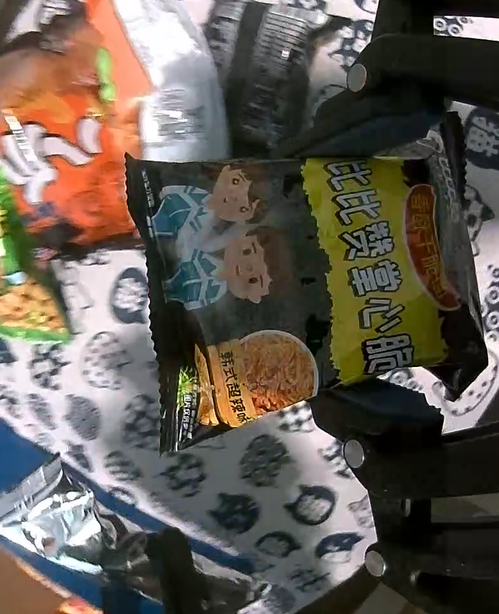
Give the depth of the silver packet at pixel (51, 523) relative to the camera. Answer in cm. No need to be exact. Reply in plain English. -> Approximately 12 centimetres.
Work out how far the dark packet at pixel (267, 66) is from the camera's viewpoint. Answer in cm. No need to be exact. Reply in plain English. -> Estimated at 17 centimetres.
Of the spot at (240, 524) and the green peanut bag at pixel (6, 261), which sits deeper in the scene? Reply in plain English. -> Looks like the spot at (240, 524).
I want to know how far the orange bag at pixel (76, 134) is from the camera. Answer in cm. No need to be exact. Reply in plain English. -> Its depth is about 18 centimetres.
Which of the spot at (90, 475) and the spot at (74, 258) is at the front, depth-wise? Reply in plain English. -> It's the spot at (74, 258).
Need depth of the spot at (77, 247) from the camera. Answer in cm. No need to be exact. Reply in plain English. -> I'd estimate 21 centimetres.
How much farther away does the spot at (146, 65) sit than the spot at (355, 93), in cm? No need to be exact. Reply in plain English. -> I'd say 9 centimetres.
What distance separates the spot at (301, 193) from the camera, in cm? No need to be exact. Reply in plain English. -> 9 centimetres from the camera.
